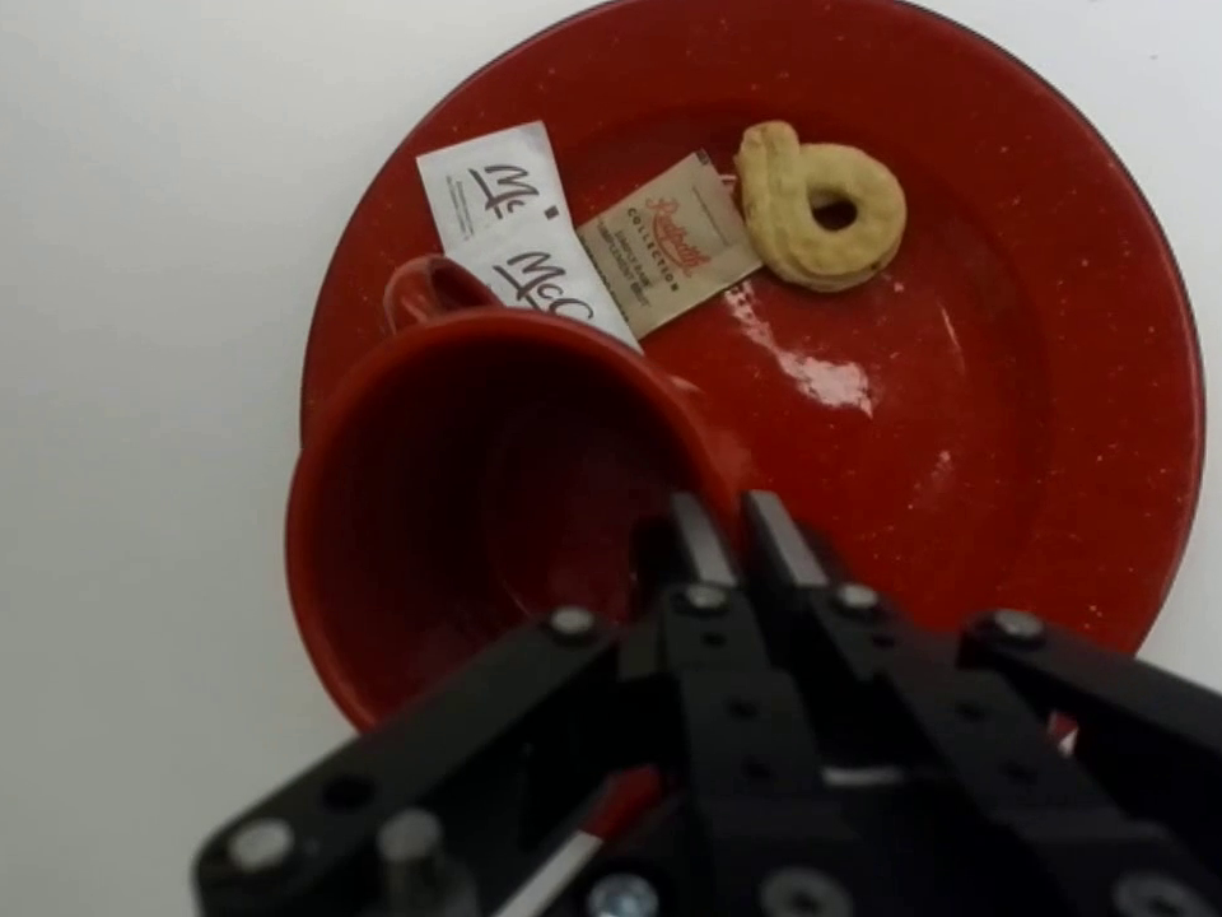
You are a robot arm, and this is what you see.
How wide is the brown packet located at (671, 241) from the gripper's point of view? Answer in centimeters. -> 4.7cm
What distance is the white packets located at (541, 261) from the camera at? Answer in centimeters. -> 29.3cm
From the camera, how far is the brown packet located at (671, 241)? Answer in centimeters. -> 29.4cm
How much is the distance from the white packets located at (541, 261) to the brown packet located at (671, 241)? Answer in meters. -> 0.041m
